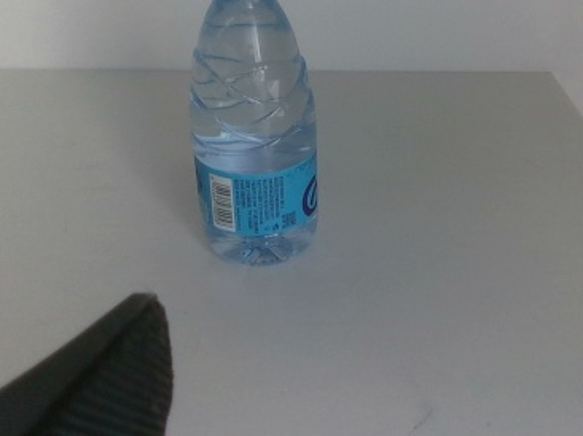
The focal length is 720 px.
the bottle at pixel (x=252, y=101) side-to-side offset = 57 millimeters left
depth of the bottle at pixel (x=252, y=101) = 353 millimeters
